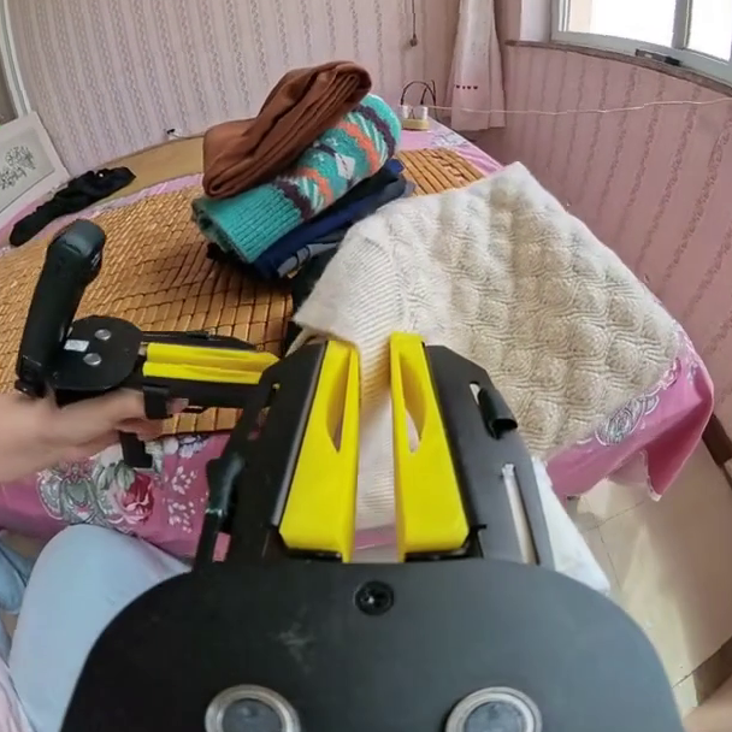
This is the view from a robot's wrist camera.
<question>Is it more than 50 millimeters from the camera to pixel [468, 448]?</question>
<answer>yes</answer>
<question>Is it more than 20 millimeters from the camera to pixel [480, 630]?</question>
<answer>yes</answer>
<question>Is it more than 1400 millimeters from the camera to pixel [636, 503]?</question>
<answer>no</answer>
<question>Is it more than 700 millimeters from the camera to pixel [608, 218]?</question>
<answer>yes</answer>
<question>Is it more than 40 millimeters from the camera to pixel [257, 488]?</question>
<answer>yes</answer>
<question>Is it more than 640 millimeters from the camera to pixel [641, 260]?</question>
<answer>yes</answer>
